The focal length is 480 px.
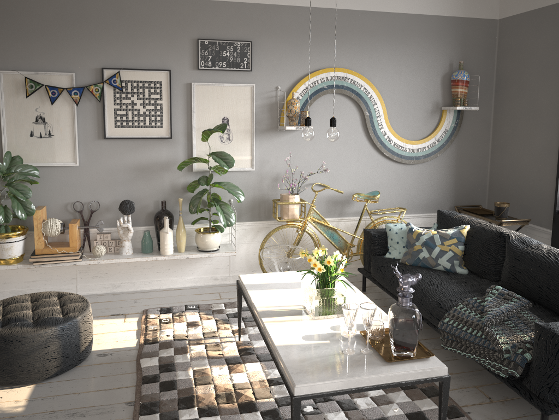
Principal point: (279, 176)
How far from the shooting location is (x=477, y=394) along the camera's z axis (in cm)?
284

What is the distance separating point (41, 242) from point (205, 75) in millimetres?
1986

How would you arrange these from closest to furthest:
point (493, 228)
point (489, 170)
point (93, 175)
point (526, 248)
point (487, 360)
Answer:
point (487, 360) < point (526, 248) < point (493, 228) < point (93, 175) < point (489, 170)

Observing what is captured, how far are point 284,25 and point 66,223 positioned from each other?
266cm

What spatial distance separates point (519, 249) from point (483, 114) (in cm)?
223

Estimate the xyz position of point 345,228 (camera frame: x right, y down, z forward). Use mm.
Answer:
(674, 527, 4906)

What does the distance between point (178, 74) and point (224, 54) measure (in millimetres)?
452

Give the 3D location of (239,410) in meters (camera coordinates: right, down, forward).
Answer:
(-0.22, 1.27, 2.63)

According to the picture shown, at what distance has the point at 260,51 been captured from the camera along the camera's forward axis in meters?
4.47

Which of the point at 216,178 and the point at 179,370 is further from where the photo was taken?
the point at 216,178

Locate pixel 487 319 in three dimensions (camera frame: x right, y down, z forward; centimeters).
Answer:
(119, 81, 276)

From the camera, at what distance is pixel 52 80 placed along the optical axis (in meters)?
4.06

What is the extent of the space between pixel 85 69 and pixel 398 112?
2.97 metres

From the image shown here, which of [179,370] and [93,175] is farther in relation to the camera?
[93,175]

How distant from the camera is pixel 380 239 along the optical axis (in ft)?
14.1

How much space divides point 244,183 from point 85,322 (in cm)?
195

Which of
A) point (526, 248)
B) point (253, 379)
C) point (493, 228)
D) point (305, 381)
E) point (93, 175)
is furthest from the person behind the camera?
point (93, 175)

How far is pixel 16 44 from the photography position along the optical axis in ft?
13.1

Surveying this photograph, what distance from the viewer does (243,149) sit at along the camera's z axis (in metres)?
4.53

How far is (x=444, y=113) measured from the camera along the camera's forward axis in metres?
4.98

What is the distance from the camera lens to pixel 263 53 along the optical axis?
448 cm

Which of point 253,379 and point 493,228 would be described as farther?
point 493,228

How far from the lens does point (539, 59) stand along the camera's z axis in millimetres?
4515
